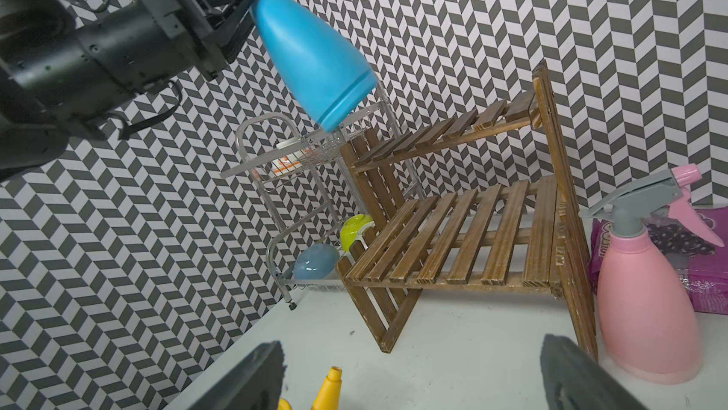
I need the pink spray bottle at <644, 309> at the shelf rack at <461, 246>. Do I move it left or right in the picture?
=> Left.
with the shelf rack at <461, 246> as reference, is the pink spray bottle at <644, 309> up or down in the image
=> Down.
